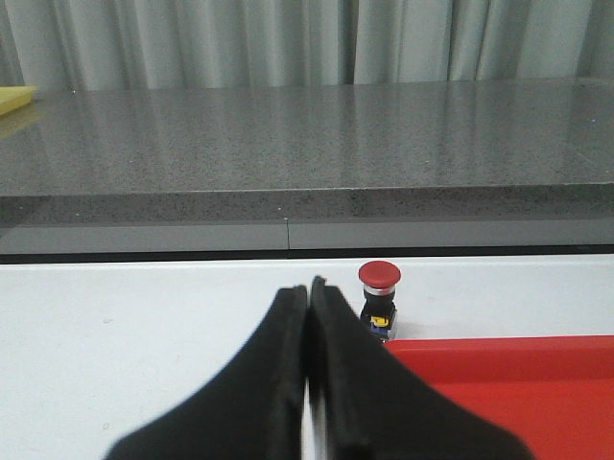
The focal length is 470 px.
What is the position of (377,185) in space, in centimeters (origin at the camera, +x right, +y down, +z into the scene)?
(8.2, -2.7, 55.3)

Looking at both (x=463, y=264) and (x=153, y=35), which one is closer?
(x=463, y=264)

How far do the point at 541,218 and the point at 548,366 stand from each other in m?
0.213

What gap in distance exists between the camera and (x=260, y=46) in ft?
3.617

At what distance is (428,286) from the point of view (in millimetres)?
536

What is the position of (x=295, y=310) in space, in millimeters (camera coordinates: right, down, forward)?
(-3, 23, 107)

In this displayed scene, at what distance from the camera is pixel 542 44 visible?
3.605 ft

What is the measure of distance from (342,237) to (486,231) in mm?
177

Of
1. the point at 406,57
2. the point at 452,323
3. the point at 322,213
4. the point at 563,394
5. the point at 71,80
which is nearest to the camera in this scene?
the point at 563,394

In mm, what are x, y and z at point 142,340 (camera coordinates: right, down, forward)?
(-164, 131, 469)

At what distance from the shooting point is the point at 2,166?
0.670 m

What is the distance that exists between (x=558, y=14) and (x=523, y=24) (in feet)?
0.242

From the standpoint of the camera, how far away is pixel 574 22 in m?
1.054

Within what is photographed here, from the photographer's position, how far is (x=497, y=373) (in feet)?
1.305

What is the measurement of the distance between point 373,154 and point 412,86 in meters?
0.477

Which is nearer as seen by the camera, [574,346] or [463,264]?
[574,346]

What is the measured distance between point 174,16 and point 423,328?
942mm

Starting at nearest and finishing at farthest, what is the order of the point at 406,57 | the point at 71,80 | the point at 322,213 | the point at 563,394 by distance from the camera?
the point at 563,394
the point at 322,213
the point at 406,57
the point at 71,80

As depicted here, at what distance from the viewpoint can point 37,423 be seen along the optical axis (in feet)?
1.262

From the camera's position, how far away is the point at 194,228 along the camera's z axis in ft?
1.940

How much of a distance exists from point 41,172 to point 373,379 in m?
0.677

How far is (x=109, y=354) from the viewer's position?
45.4cm

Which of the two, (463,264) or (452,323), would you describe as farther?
(463,264)
